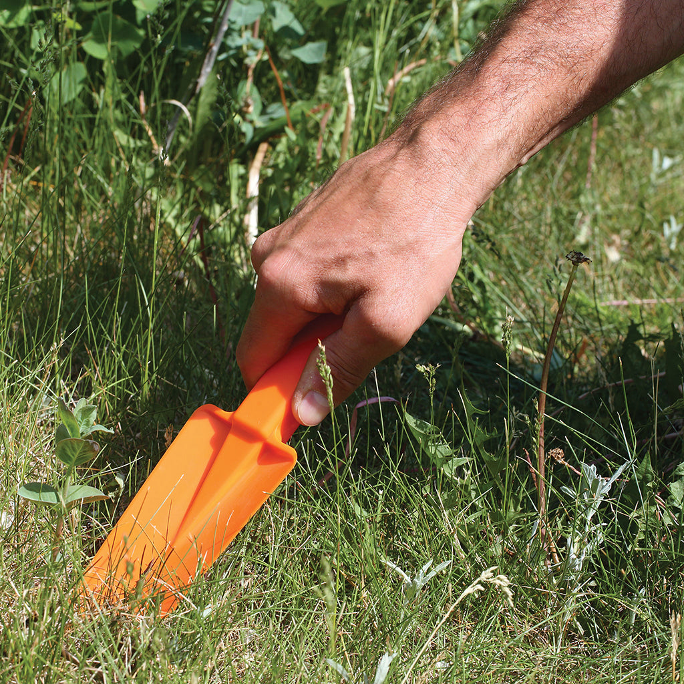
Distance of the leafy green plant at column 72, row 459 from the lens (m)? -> 0.521 m.
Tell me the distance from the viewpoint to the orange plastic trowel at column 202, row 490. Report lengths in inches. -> 21.8 in.
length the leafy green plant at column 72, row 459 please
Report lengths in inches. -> 3.2 in.
